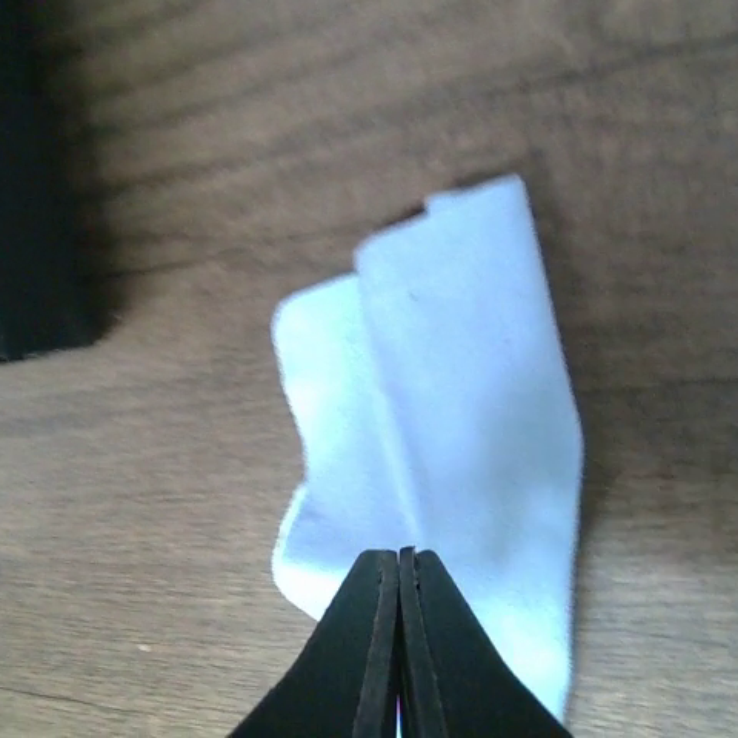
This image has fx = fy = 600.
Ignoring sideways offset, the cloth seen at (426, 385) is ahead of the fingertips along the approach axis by 39 mm.
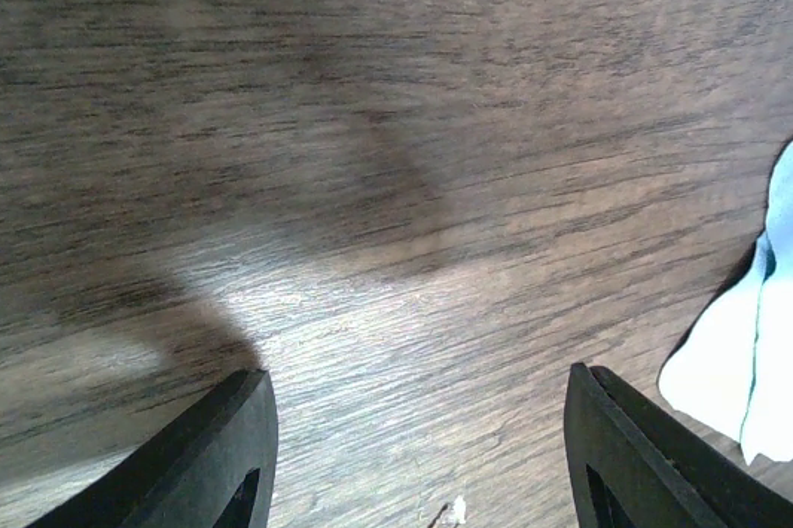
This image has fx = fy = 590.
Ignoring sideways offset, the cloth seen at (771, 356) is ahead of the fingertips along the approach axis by 77 mm.
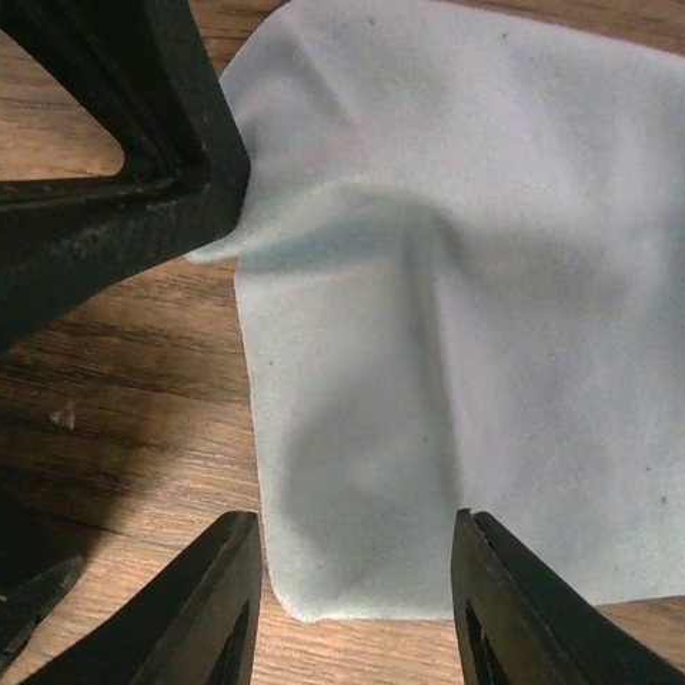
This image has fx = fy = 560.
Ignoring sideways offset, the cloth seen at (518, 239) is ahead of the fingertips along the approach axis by 27 mm.
